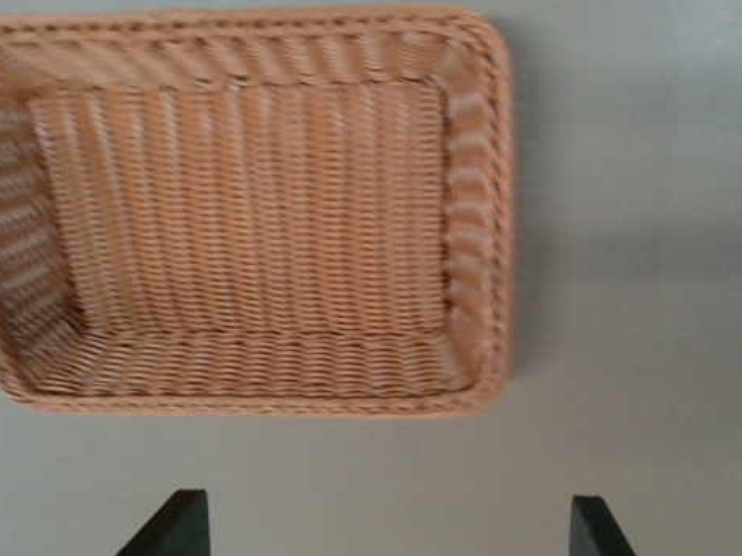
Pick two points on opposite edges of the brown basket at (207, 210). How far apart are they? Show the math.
Physical size ≈ 24.6 cm
Edge pixels: (214, 11), (214, 410)
Size in pixels = 410 − 11 = 399 px
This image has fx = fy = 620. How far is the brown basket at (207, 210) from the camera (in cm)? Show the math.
Distance from the camera = focal length × physical size ÷ size in pixels = 620 × 24.6 ÷ 399 = 38.2 cm
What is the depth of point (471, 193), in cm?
37.6
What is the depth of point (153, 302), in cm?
44.6
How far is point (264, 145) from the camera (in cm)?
40.5
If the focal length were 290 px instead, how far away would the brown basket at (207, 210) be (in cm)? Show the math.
Distance from the camera = focal length × physical size ÷ size in pixels = 290 × 24.6 ÷ 399 = 17.9 cm
